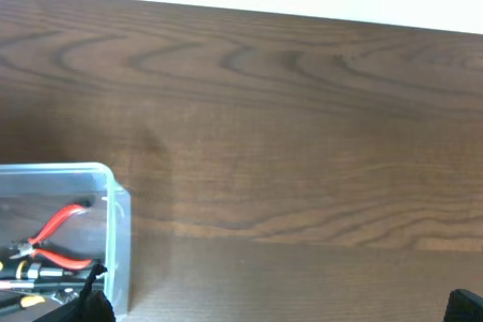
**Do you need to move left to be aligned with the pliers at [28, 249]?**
Yes.

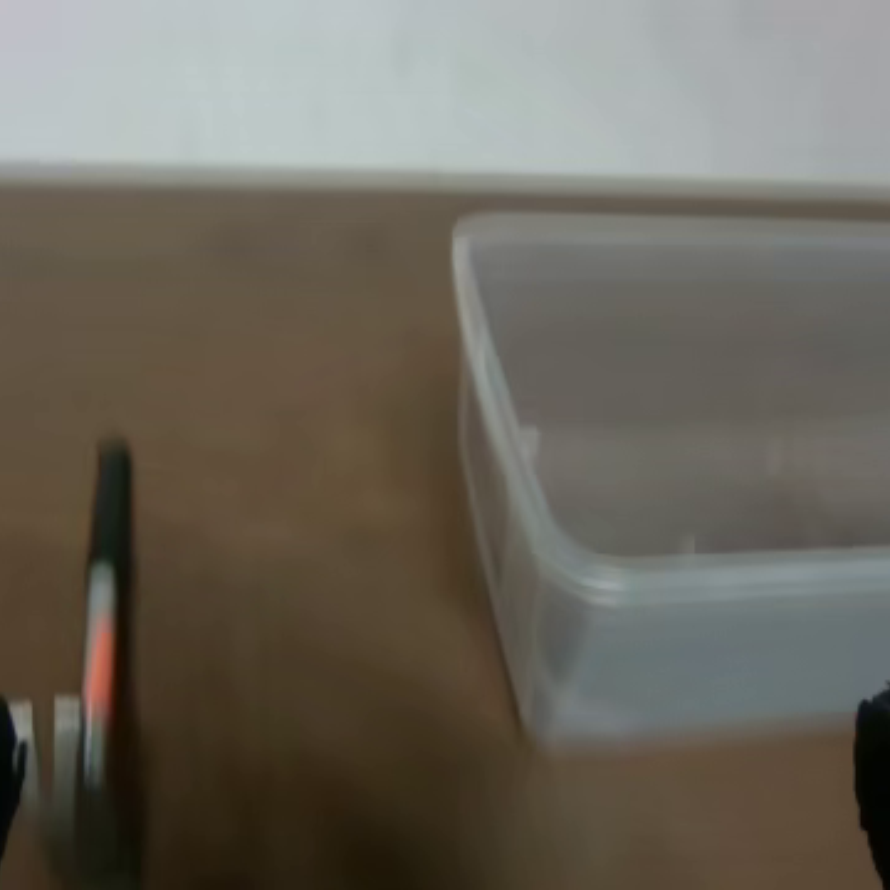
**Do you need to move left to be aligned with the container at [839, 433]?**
No.

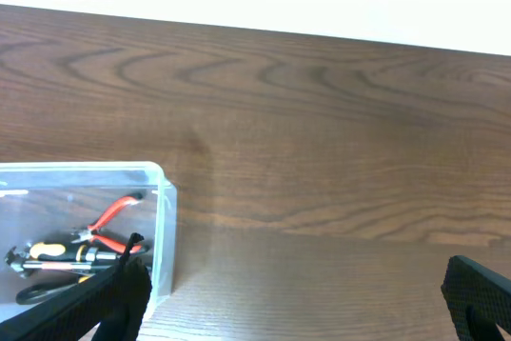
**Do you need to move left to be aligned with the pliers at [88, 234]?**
Yes.

